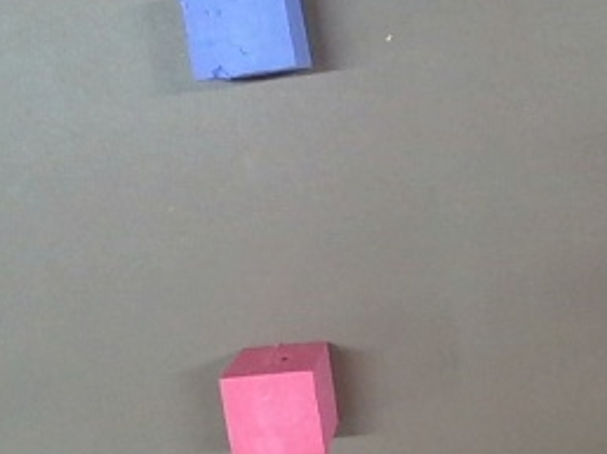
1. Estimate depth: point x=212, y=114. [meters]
That's 0.615 meters.
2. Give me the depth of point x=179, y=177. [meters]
About 0.627 meters from the camera.
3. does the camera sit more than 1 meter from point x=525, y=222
No.
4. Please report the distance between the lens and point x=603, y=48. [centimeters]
That's 56.4 centimeters.
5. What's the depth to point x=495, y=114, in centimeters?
The camera is 58.3 centimeters from point x=495, y=114.
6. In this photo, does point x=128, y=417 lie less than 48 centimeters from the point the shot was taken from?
No.
